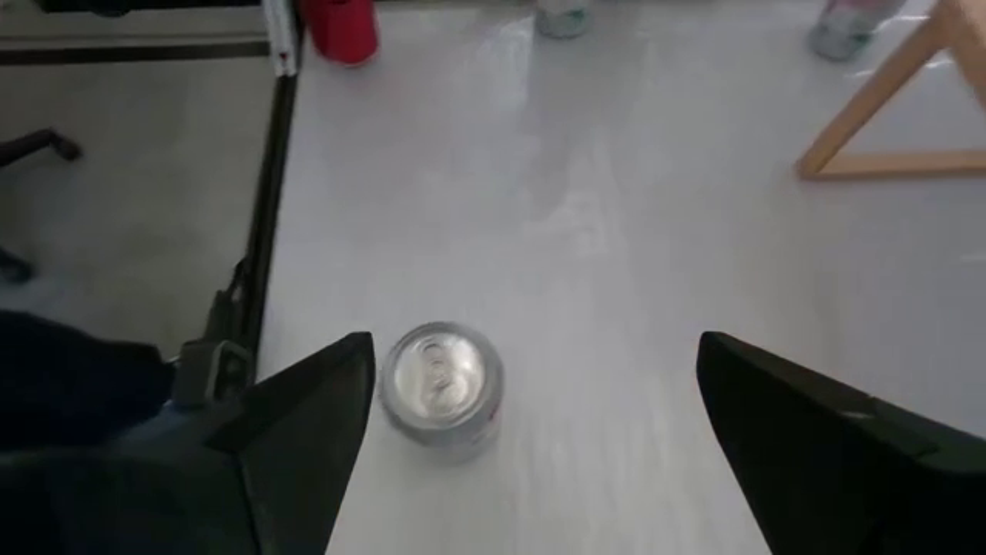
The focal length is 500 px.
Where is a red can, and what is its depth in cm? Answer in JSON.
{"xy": [347, 37], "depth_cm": 48.0}
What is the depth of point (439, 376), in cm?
25.3
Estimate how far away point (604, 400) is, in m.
0.365
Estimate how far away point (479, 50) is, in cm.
52.0
